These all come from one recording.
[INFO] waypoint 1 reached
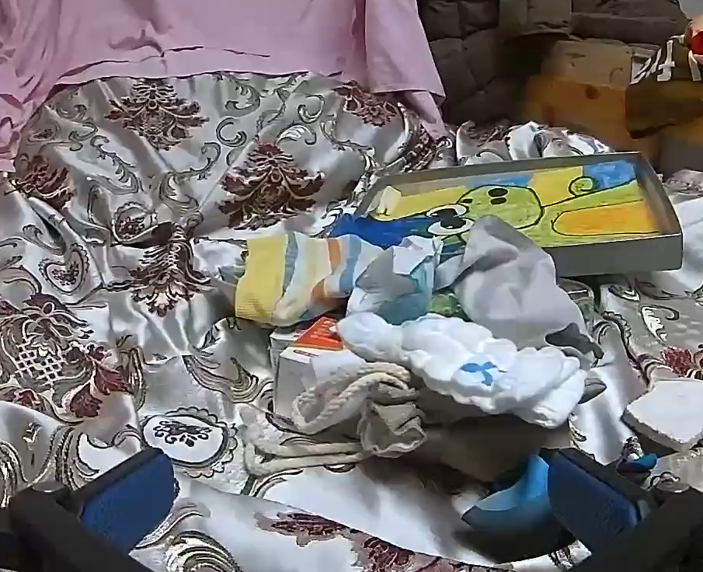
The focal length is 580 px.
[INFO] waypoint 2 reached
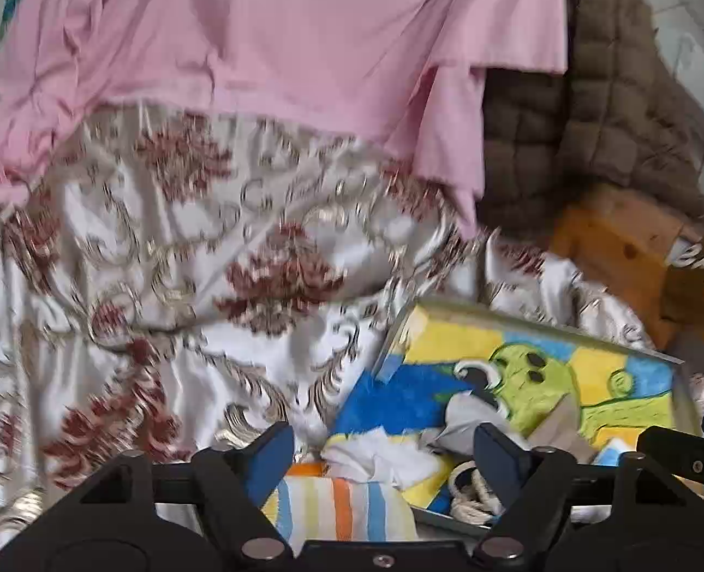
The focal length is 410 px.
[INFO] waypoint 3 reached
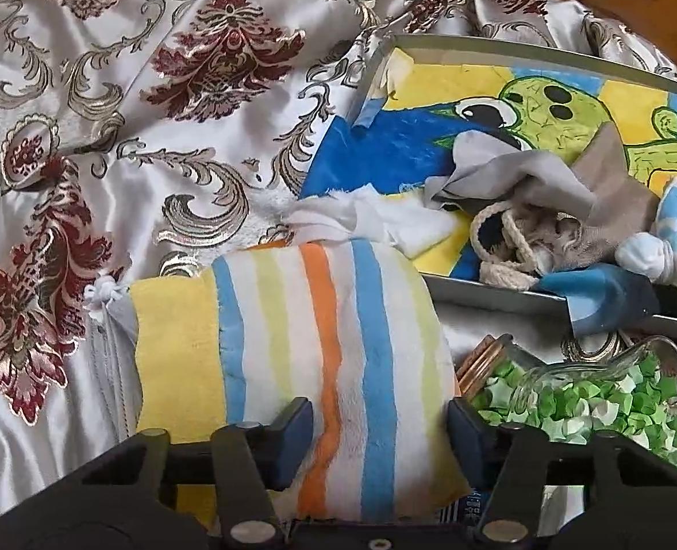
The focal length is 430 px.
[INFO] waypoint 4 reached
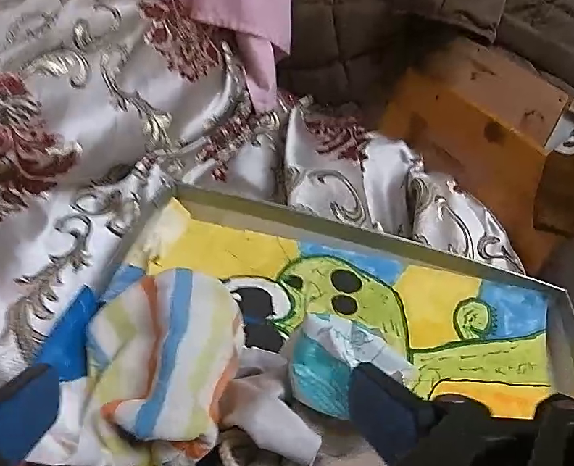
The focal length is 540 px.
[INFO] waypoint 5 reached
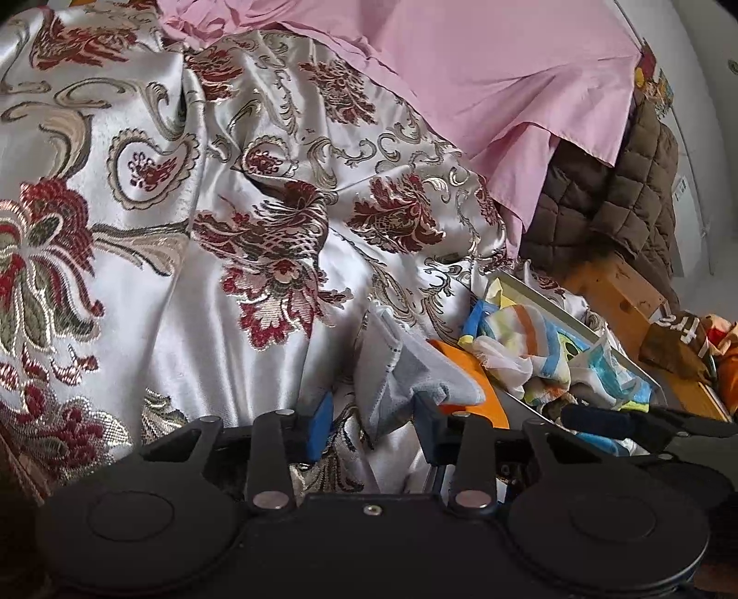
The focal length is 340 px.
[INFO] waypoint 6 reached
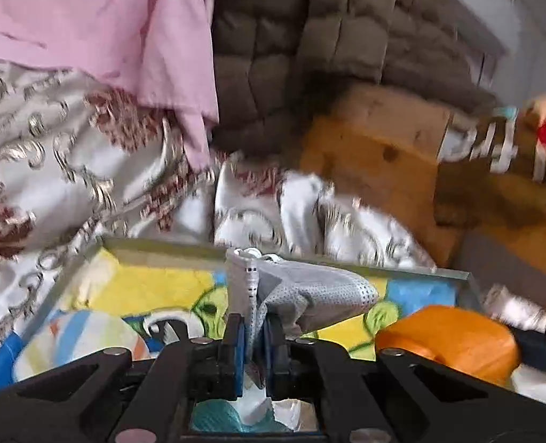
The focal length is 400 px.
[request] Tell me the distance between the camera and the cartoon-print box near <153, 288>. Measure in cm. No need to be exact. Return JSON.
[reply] {"value_cm": 33}
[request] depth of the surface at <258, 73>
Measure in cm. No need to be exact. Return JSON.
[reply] {"value_cm": 63}
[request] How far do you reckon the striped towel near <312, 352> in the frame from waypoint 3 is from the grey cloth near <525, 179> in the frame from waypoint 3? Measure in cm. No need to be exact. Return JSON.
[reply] {"value_cm": 14}
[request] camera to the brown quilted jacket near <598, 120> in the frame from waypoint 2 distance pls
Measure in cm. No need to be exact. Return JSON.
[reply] {"value_cm": 56}
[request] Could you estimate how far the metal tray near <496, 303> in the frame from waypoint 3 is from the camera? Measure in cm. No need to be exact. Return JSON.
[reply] {"value_cm": 21}
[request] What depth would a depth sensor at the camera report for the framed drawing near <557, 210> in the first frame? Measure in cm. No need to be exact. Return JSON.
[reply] {"value_cm": 65}
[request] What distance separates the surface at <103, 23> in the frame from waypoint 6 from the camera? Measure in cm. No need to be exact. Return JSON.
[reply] {"value_cm": 72}
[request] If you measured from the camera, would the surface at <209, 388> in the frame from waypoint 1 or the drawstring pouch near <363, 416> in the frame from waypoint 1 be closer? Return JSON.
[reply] {"value": "drawstring pouch near <363, 416> in the frame from waypoint 1"}
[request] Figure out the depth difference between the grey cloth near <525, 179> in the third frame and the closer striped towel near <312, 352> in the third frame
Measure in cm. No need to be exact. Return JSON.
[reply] {"value_cm": 5}
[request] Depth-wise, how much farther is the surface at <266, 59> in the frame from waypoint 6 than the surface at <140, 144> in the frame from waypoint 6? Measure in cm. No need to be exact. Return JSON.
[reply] {"value_cm": 12}
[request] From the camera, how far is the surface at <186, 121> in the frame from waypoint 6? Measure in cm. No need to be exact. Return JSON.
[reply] {"value_cm": 60}
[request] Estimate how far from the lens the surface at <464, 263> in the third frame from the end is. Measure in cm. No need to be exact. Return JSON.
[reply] {"value_cm": 43}
